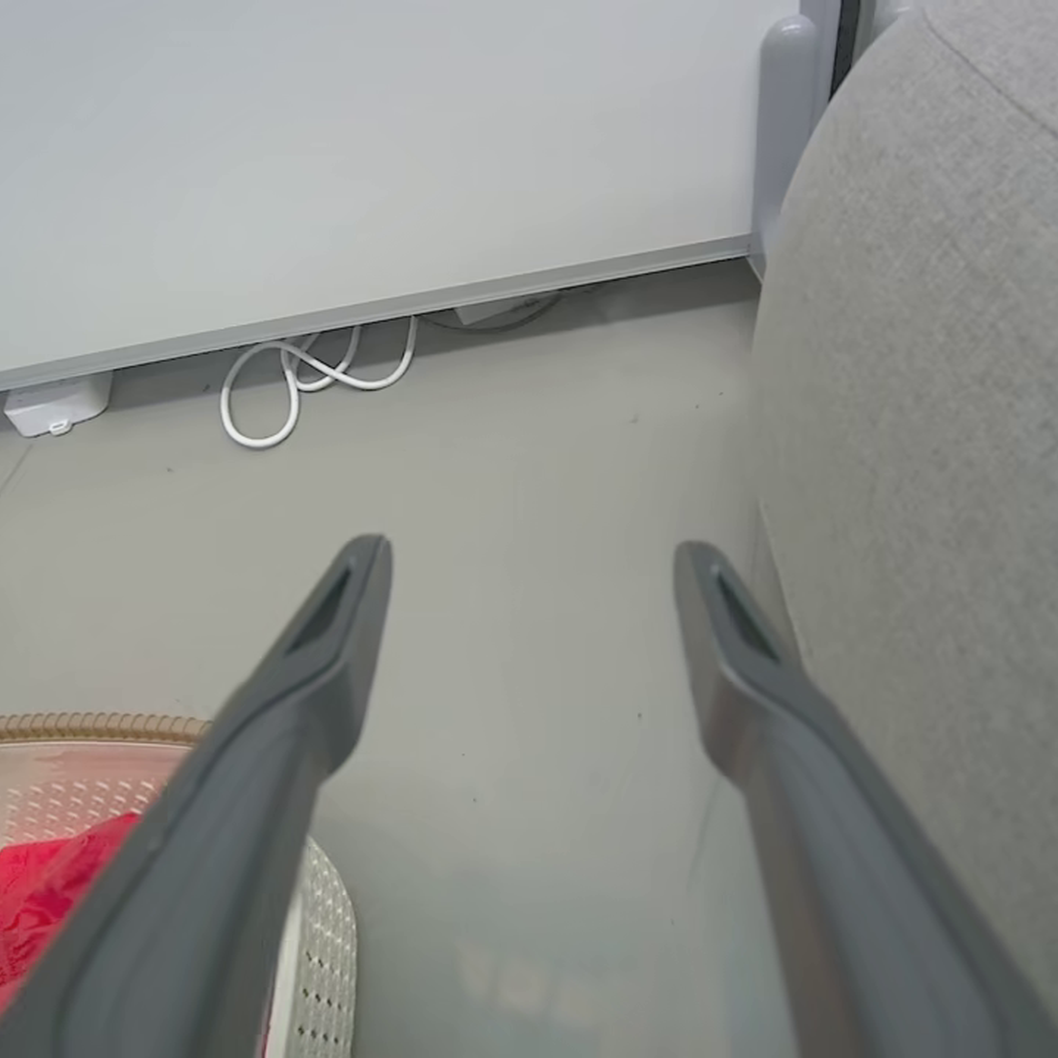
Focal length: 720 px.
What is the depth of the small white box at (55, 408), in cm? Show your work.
Real span: about 10.1 cm
Edge pixels: (7, 418), (109, 397)
Apparent span = sqrt((109 - 7)^2 + (418 - 397)^2) = 104 px
Depth = focal length * real span / apparent span = 720 * 10.1 / 104 = 69.9 cm
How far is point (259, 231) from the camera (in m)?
0.585
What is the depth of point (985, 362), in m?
0.168
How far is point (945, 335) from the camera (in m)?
0.183
